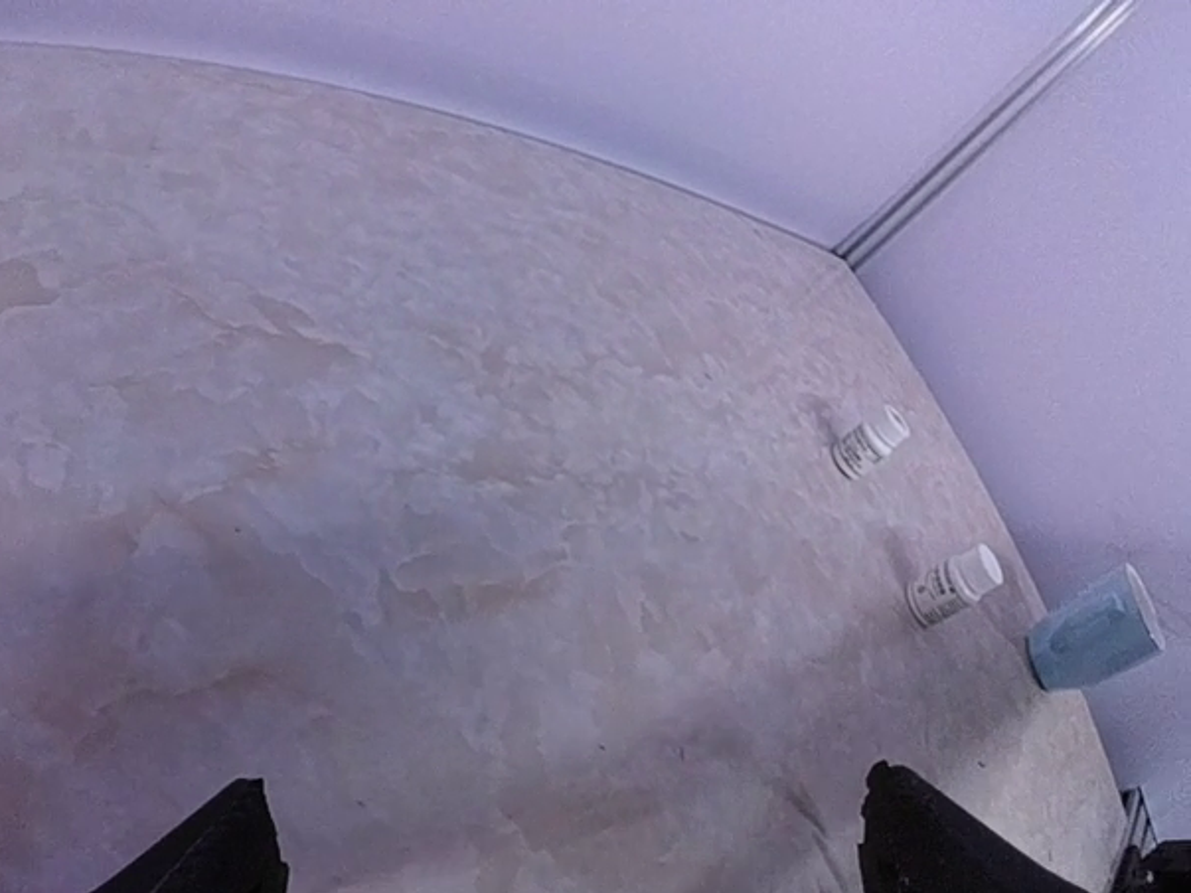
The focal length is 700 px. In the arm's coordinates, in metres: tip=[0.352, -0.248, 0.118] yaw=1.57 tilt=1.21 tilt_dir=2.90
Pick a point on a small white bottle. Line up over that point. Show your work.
Small white bottle: at (956, 583)
Where the gripper would land: (357, 873)
Gap right in the image: about 0.334 m
Gap up in the image: about 0.166 m
Image right, in the arm's axes = (cos(yaw), sin(yaw)) = (cos(1.57), sin(1.57)) = (0.001, 1.000)
Image up, in the arm's axes = (-sin(yaw), cos(yaw)) = (-1.000, 0.001)
Move = gap right * image right + gap up * image up = 0.334 * (0.001, 1.000) + 0.166 * (-1.000, 0.001) = (-0.166, 0.334) m
Target = tip + move = (0.352, -0.248) + (-0.166, 0.334) = (0.186, 0.086) m
Distance to move = sqrt((-0.166)^2 + 0.334^2) = 0.373 m
Lined up before the move (within 0.02 m)? 0.373 >= 0.02, so no
